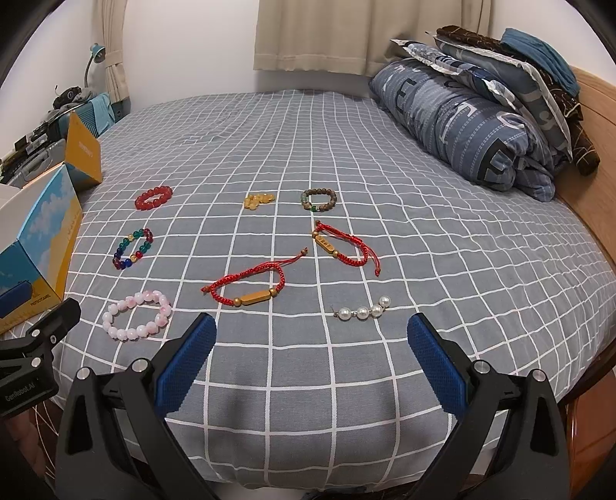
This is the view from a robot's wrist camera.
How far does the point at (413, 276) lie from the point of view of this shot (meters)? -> Depth: 0.259 meters.
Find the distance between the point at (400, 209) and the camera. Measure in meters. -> I'd say 0.356 meters.
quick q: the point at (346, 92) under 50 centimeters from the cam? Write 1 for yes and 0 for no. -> 0
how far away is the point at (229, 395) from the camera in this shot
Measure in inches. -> It's 5.8 inches away.
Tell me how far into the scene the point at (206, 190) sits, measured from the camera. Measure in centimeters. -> The camera is 36.7 centimeters from the point at (206, 190).
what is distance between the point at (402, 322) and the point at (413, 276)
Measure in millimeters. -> Estimated: 68 millimeters.
